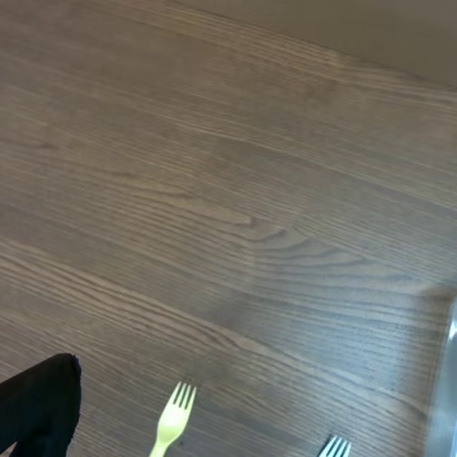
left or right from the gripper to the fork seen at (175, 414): Left
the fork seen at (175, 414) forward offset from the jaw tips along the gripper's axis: 207 millimetres
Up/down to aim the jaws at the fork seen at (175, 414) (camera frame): Down
